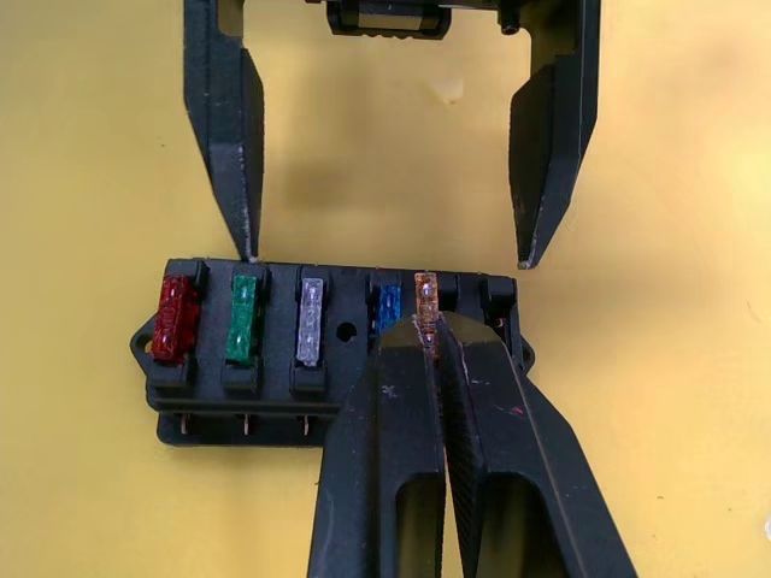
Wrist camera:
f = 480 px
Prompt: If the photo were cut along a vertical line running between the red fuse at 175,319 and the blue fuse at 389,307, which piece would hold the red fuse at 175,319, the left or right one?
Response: Left.

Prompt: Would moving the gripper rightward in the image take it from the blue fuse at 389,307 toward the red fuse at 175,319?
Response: No.

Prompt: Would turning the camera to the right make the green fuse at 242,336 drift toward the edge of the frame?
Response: Yes.

